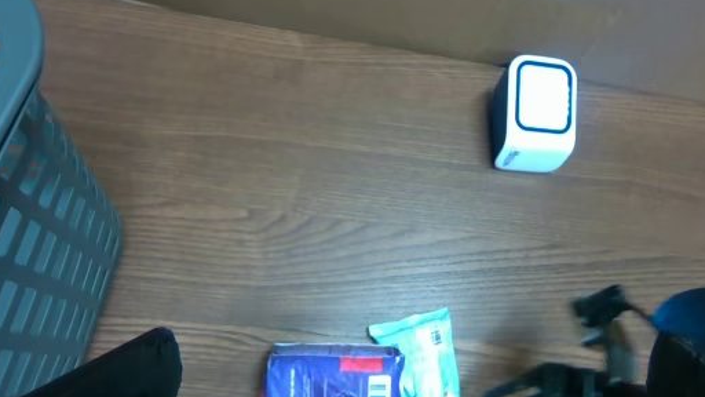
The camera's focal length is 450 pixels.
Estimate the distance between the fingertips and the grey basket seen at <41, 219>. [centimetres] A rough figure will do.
Approx. 30 centimetres.
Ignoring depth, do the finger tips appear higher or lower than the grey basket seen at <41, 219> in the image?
Lower.
